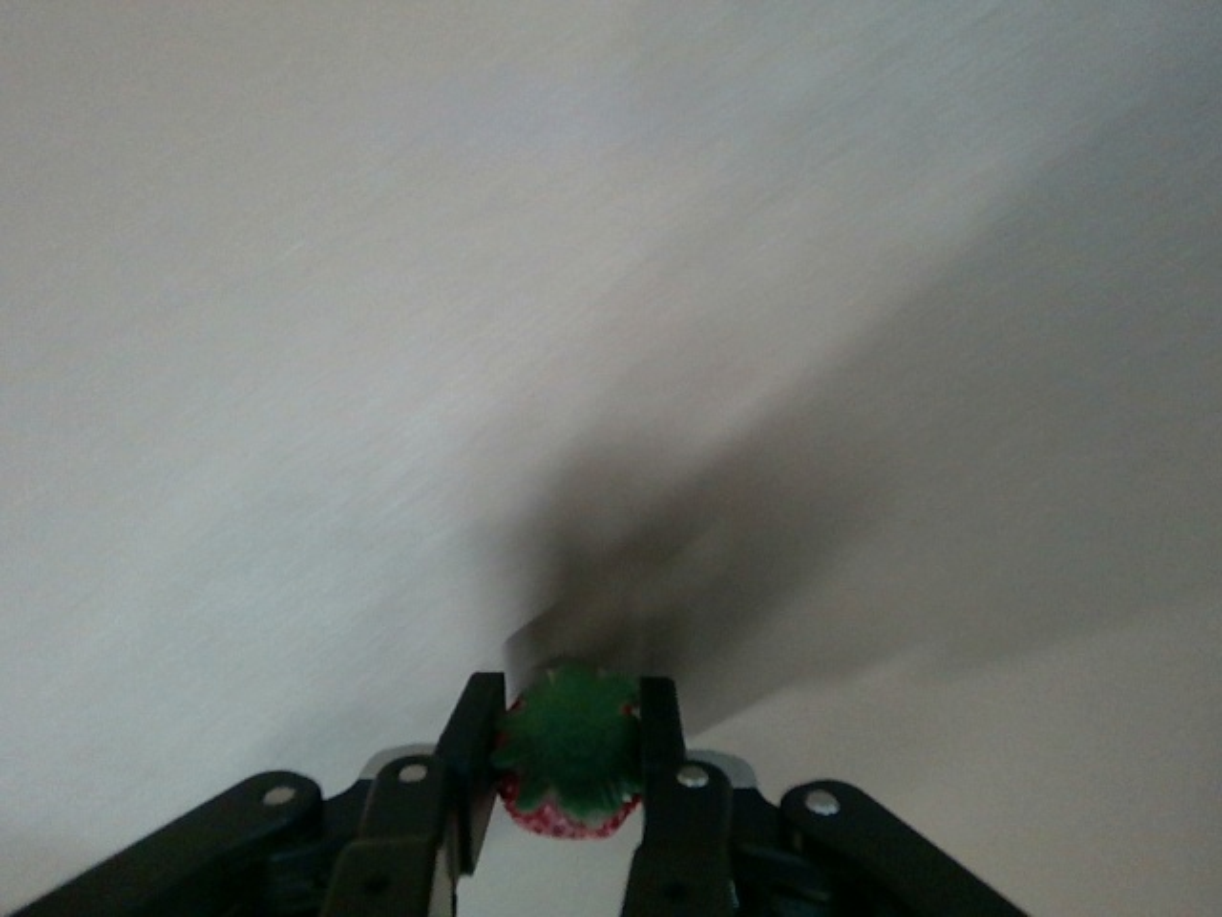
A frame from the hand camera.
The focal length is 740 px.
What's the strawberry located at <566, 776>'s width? 0.026 m
